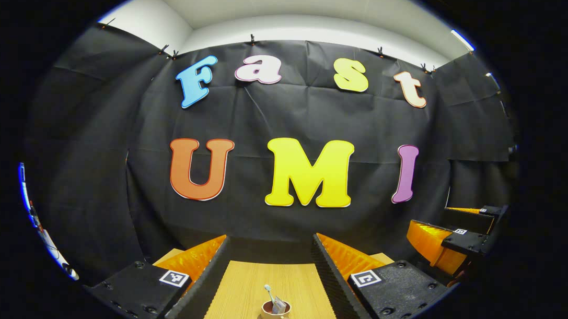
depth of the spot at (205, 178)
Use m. The distance from the camera to the spot at (205, 178) is 0.595 m.
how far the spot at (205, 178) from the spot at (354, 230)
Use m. The 3D distance between the spot at (205, 178) and the spot at (354, 230) comes to 0.645 m.
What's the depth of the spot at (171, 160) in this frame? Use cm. The range from the camera to the spot at (171, 160) is 58.8 cm.
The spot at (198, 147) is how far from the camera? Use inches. In this image, the depth of the spot at (198, 147) is roughly 24.2 in.
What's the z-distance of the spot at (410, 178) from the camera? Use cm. The spot at (410, 178) lies at roughly 59.4 cm from the camera.
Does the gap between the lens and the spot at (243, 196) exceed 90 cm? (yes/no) No
